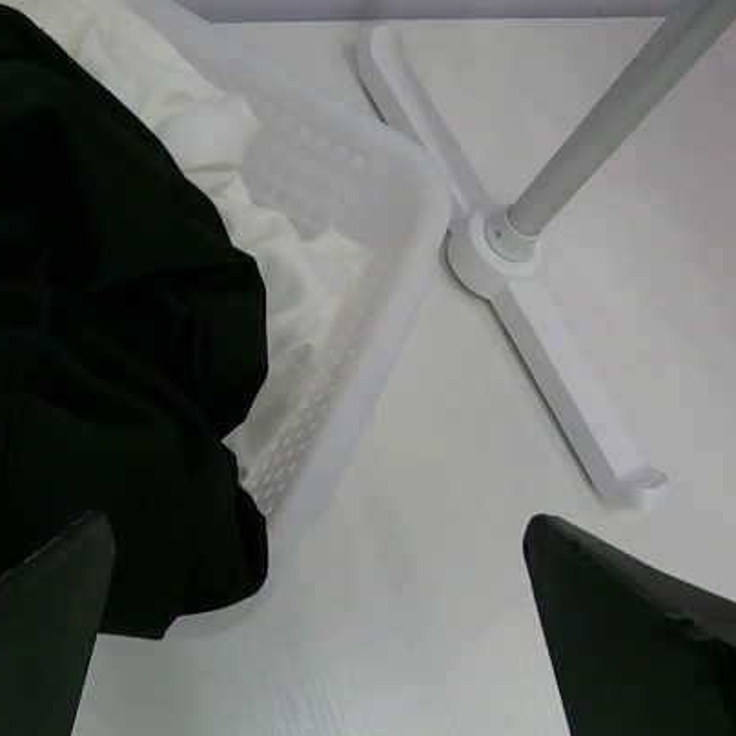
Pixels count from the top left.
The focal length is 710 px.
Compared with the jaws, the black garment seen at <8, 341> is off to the left.
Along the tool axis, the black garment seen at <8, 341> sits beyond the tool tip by 3.6 in.
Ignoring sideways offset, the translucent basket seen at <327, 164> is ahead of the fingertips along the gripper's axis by 10.4 in.
